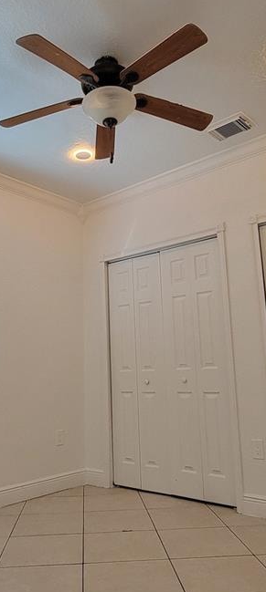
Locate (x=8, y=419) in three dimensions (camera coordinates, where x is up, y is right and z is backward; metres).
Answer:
(-1.02, -1.04, -3.56)

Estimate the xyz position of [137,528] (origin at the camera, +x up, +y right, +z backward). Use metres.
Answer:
(-1.52, 0.02, -2.88)

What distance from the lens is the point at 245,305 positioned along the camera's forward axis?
331 centimetres

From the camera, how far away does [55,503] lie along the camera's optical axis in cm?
349

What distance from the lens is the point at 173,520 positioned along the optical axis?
3052 millimetres

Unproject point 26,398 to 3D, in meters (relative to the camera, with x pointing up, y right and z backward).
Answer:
(-0.89, -0.93, -3.73)

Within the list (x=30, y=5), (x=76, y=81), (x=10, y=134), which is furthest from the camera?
(x=10, y=134)

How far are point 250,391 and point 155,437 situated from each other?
1.04 m

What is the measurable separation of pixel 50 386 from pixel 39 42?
2.97 metres

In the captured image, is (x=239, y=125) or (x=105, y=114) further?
(x=239, y=125)

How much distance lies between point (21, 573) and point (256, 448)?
69.7 inches

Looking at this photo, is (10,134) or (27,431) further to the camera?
(27,431)

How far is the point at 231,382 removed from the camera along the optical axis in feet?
10.8

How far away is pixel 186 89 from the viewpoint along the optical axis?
8.70ft

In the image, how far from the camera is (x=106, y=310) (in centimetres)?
425

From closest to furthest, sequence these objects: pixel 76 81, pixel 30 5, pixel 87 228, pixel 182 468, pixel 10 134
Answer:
pixel 30 5 < pixel 76 81 < pixel 10 134 < pixel 182 468 < pixel 87 228

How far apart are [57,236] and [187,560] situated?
9.73 feet

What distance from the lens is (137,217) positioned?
4120 millimetres

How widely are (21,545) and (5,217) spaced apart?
8.37ft

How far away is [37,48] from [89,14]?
0.50 metres

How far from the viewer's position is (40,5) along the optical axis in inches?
77.5

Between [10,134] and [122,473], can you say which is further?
[122,473]

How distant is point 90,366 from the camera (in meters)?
4.30
